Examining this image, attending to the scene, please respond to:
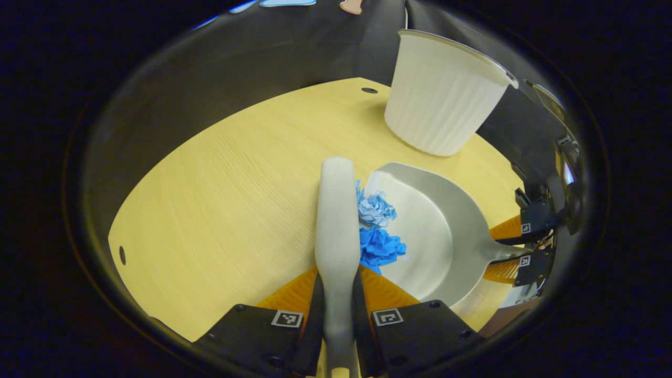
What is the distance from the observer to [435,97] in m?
0.181

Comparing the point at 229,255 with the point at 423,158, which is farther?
the point at 423,158

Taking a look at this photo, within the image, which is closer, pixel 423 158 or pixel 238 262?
pixel 238 262

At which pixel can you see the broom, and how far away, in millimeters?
(336, 220), 140 millimeters

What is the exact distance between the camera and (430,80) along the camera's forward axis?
0.160 metres

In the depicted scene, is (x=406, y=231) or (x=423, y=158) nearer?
(x=406, y=231)

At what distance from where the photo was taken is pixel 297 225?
0.677 feet

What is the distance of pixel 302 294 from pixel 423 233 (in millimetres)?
185

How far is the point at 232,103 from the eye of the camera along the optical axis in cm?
31.4

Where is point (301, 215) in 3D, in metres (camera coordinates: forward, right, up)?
(0.214, -0.044, -0.034)

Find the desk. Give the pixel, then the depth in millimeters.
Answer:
[220, 199], 213 millimeters

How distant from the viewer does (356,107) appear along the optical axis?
0.380 m

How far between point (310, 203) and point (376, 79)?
2.463 ft

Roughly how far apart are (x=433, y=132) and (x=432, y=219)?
16.8 centimetres

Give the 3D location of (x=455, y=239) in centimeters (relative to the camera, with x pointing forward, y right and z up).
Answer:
(19.8, 18.3, -8.0)

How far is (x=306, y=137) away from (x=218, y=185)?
0.611 feet

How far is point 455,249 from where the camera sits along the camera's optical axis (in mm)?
190

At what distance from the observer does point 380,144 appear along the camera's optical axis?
0.994 ft

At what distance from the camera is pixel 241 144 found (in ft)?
0.911
